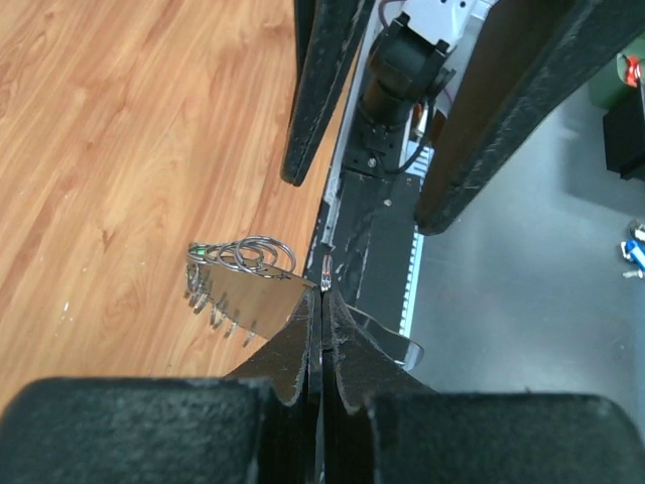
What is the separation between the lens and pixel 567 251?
1.886ft

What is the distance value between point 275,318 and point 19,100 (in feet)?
1.533

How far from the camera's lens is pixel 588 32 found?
8.1 cm

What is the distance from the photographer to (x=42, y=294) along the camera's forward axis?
40.8cm

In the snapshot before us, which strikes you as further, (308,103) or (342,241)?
(342,241)

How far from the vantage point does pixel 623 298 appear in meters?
0.570

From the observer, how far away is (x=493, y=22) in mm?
115

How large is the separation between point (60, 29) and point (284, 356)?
1.918 feet

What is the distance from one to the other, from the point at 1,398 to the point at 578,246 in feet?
2.200

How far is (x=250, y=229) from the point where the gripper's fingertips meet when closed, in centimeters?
34.2

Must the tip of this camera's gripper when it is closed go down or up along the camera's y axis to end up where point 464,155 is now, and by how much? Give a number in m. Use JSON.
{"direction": "up", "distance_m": 0.039}

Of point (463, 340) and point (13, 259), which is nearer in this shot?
point (13, 259)

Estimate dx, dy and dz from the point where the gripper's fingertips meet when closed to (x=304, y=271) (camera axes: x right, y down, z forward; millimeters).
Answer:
(-19, 14, 329)

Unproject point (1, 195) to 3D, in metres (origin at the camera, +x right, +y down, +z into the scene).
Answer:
(-0.319, -0.046, 0.430)

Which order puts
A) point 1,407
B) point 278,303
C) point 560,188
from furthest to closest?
point 560,188
point 1,407
point 278,303

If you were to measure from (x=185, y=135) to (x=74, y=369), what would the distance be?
270 millimetres

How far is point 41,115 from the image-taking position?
0.468 meters

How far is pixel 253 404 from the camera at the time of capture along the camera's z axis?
0.033 metres

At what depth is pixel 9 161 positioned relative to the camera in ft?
1.453

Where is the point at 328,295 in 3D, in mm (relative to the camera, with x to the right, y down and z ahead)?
(2, 16, 132)

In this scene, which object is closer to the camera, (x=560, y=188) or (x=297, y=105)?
(x=297, y=105)

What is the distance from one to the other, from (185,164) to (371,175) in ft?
0.718

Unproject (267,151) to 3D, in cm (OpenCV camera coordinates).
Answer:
(-6.5, -10.7, 52.0)

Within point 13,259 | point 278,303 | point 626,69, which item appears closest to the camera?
point 278,303

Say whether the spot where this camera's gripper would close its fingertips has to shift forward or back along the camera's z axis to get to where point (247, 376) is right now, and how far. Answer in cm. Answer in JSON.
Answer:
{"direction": "back", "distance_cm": 7.3}

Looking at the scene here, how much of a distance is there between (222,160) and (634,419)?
577 mm

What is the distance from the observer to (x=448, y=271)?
52.0 cm
